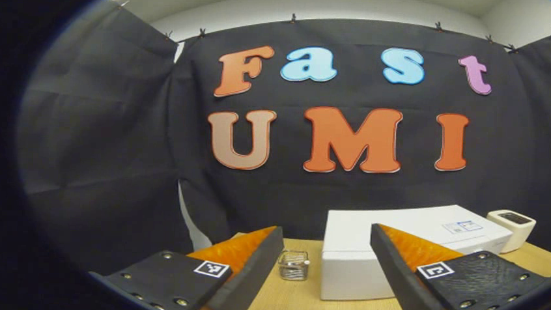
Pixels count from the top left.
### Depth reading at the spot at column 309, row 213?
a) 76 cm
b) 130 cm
a

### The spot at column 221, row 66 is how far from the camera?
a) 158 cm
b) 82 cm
b

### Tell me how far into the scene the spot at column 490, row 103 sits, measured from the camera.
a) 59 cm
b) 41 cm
b

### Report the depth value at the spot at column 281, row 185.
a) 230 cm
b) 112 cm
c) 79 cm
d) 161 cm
c

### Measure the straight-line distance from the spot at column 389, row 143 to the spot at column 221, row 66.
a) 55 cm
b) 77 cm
b

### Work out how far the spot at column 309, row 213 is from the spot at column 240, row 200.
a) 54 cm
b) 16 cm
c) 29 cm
c

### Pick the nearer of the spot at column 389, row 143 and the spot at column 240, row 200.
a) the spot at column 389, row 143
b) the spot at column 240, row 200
a

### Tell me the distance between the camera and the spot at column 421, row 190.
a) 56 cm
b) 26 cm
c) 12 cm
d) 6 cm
a

